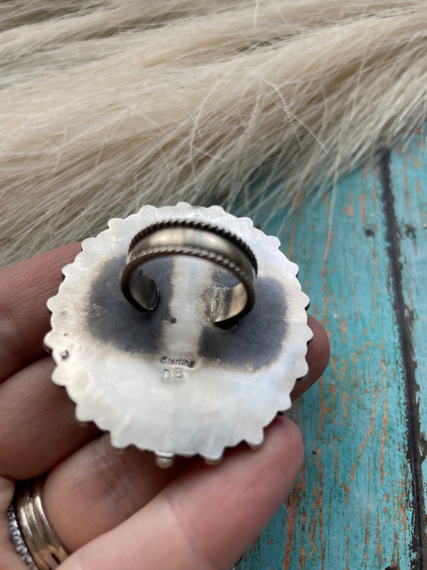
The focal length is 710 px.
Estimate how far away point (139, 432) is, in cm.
11.0
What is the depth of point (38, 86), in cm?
16.3
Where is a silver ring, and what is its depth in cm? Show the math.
Position in the image: (193, 247)
Edges: (128, 251), (255, 277)
Apparent size = sqrt((255 - 128)**2 + (277 - 251)**2) = 130 px
True size ~ 2.0 cm
Depth = focal length * true size / apparent size = 710 * 2.0 / 130 = 10.9 cm
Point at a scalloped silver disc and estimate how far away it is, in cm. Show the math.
Position in the image: (184, 334)
Edges: (52, 325), (304, 362)
Apparent size = sqrt((304 - 52)**2 + (362 - 325)**2) = 255 px
True size ~ 4.2 cm
Depth = focal length * true size / apparent size = 710 * 4.2 / 255 = 11.7 cm
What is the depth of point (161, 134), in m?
0.157
